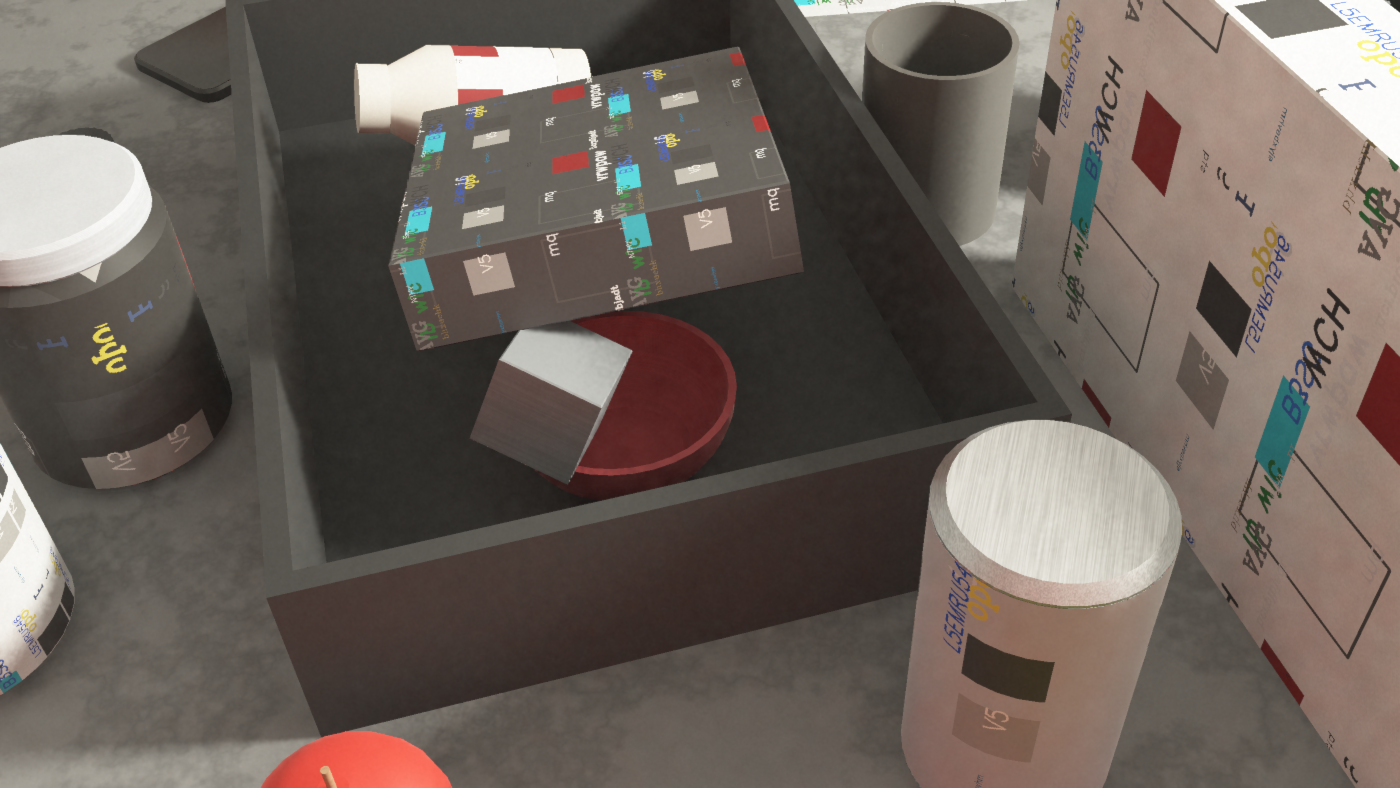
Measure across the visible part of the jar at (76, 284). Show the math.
Physical size: about 13.4 cm
Edges: (25, 141), (147, 480)
Apparent size = sqrt((147 - 25)^2 + (480 - 141)^2) = 360 px
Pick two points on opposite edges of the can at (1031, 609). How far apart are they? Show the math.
Physical size: about 6.3 cm
Edges: (917, 595), (1154, 624)
Apparent size = sqrt((1154 - 917)^2 + (624 - 595)^2) = 239 px
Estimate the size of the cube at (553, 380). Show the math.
Physical size: about 5.2 cm
Edges: (516, 460), (580, 326)
Apparent size = sqrt((580 - 516)^2 + (460 - 326)^2) = 148 px
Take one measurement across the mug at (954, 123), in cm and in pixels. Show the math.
Physical size: about 6.0 cm
Edges: (869, 111), (1006, 131)
Apparent size = sqrt((1006 - 869)^2 + (131 - 111)^2) = 138 px
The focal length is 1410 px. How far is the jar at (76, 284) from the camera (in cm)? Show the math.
Depth = focal length * physical size / apparent size = 1410 * 13.4 / 360 = 52.5 cm
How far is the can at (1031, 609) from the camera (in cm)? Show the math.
Depth = focal length * physical size / apparent size = 1410 * 6.3 / 239 = 37.2 cm
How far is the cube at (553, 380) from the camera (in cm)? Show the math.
Depth = focal length * physical size / apparent size = 1410 * 5.2 / 148 = 49.5 cm
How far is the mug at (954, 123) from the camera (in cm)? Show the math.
Depth = focal length * physical size / apparent size = 1410 * 6.0 / 138 = 61.3 cm
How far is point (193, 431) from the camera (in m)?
0.551
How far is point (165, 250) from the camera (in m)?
0.513
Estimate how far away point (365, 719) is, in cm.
46.9
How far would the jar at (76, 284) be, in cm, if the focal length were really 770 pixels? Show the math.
Depth = focal length * physical size / apparent size = 770 * 13.4 / 360 = 28.7 cm
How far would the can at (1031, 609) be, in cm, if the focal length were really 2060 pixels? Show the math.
Depth = focal length * physical size / apparent size = 2060 * 6.3 / 239 = 54.3 cm
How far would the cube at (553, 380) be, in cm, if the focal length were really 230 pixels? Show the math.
Depth = focal length * physical size / apparent size = 230 * 5.2 / 148 = 8.1 cm
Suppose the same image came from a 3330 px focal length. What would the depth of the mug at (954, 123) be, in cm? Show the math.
Depth = focal length * physical size / apparent size = 3330 * 6.0 / 138 = 144.8 cm
